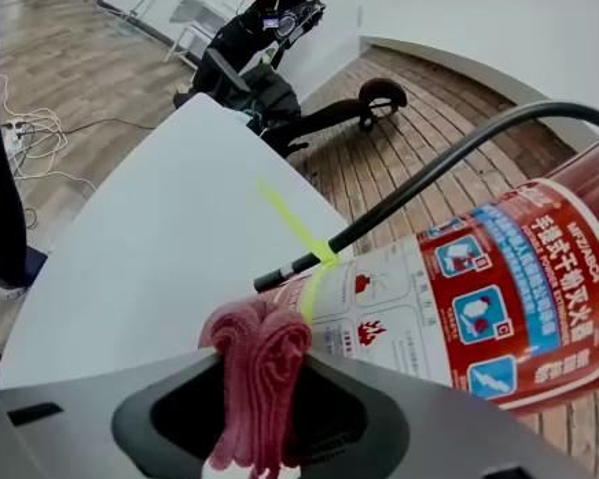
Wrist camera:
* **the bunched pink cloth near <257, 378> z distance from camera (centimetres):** 7.8
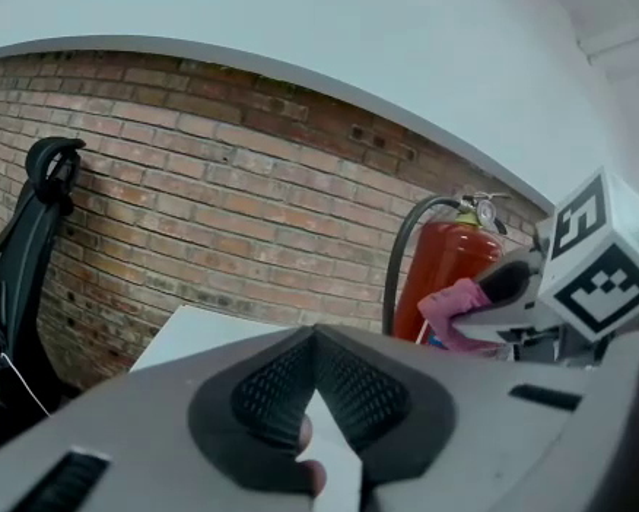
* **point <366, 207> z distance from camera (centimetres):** 64.5
